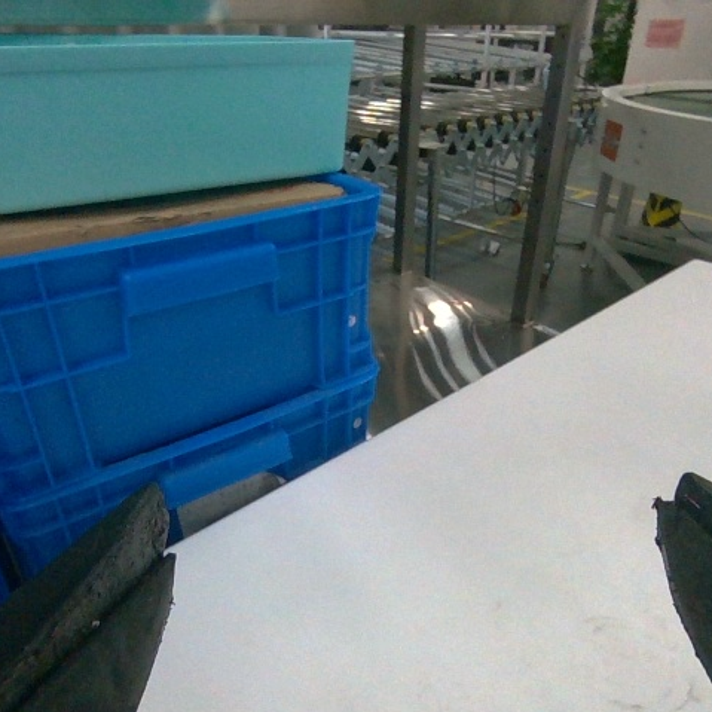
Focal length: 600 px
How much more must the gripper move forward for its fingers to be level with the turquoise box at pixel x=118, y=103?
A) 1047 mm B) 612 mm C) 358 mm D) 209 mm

C

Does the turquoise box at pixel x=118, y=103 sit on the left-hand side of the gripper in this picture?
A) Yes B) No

A

